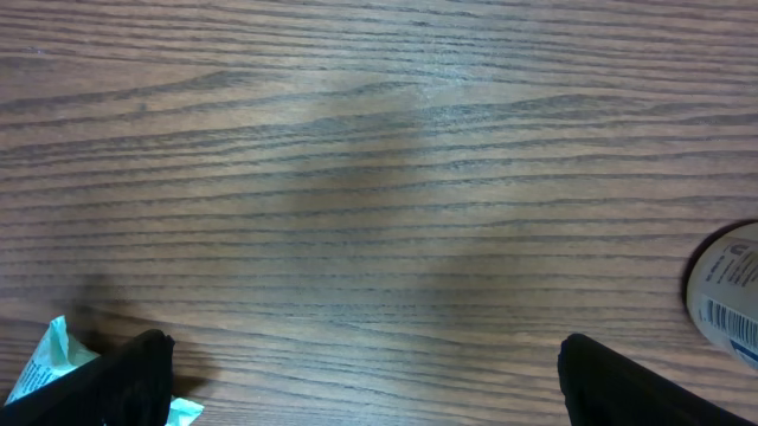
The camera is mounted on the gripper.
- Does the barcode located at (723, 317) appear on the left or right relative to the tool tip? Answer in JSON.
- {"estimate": "right"}
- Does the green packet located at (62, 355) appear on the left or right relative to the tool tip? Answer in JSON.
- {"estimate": "left"}
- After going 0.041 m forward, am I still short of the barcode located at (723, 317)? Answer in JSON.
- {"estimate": true}
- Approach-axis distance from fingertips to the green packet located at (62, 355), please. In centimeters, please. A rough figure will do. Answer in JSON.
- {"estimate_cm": 6}
